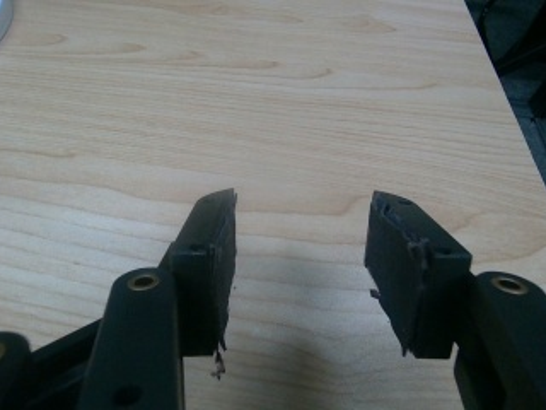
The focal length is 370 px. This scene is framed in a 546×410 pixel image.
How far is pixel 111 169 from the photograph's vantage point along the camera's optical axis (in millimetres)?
169

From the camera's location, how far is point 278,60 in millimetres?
232

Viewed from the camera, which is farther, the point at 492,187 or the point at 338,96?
the point at 338,96

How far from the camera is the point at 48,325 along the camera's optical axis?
0.13m

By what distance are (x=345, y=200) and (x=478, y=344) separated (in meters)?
0.10

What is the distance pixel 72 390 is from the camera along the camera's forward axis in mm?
60

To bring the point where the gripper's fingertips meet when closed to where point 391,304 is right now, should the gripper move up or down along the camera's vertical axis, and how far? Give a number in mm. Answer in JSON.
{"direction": "down", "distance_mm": 17}

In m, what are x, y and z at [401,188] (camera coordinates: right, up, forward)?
(0.061, 0.008, 0.176)

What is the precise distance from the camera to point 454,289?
0.07 m

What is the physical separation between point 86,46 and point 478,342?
0.25m

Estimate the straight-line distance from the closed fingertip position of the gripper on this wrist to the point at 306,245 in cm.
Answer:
4.3

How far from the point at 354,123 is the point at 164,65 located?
0.385ft

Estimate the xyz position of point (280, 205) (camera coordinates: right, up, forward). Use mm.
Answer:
(3, 0, 165)

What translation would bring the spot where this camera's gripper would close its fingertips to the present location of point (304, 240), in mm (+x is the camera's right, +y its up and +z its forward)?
(7, -8, 42)

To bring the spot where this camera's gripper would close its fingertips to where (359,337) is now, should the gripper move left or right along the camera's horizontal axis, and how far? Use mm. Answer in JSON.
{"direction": "right", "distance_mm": 24}

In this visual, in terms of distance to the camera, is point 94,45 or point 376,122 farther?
point 94,45

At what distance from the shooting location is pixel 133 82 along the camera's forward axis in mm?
208

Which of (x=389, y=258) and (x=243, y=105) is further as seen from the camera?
(x=243, y=105)

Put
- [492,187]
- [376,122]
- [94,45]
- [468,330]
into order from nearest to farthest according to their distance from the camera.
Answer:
[468,330] → [492,187] → [376,122] → [94,45]

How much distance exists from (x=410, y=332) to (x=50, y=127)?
0.612 ft

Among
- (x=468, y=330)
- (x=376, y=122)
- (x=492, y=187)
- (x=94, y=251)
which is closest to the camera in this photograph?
(x=468, y=330)

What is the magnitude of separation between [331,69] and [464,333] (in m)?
0.19

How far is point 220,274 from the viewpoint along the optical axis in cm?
8.0

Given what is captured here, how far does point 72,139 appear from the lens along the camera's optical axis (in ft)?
0.59

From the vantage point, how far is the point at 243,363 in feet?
0.41

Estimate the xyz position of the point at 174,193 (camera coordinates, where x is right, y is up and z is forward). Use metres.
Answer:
(-0.044, 0.005, 0.164)

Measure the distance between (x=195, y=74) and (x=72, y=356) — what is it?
18.6cm
